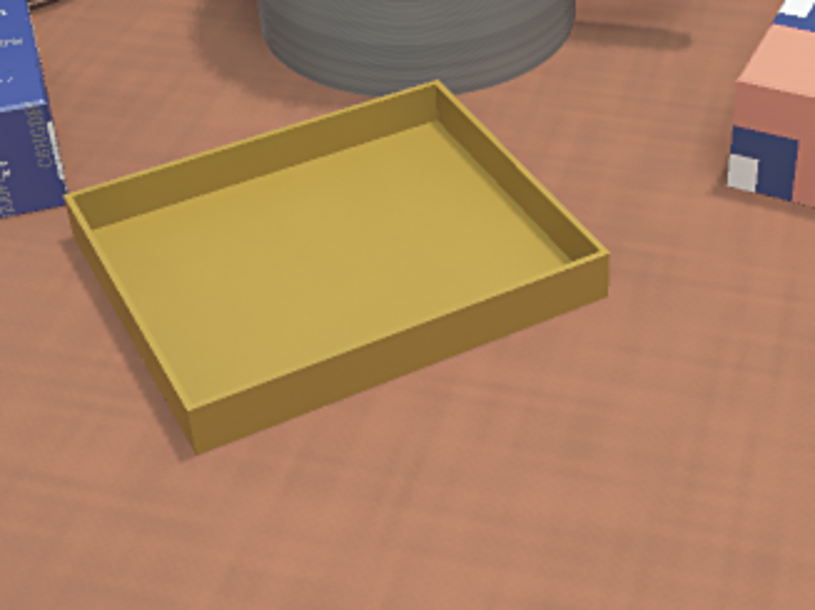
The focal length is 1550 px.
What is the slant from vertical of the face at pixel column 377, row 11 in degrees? 1
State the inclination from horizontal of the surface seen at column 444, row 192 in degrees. 0
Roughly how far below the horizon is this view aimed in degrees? 41
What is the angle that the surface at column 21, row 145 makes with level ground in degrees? 90
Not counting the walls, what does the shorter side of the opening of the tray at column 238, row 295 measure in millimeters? 81
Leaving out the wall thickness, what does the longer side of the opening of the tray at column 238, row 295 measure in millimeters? 97
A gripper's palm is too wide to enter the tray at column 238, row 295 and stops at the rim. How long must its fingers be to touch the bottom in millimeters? 11
